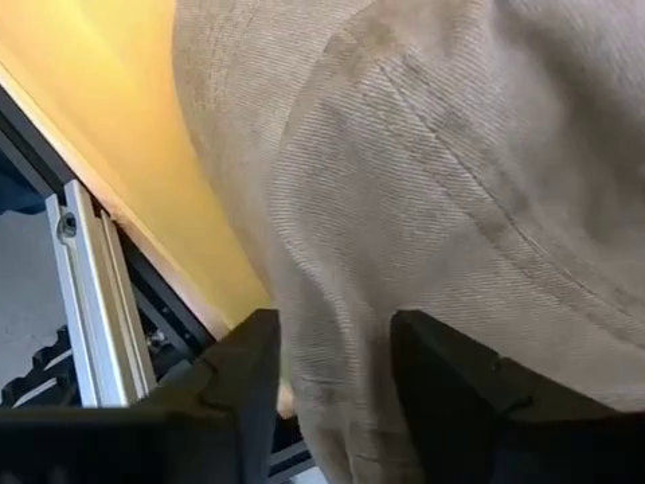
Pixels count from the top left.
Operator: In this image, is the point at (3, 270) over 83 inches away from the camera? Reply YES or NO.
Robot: NO
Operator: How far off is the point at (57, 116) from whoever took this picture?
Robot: About 6.3 inches
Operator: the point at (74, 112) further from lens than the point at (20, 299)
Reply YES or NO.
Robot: NO
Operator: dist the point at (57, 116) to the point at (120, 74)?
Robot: About 1.1 inches
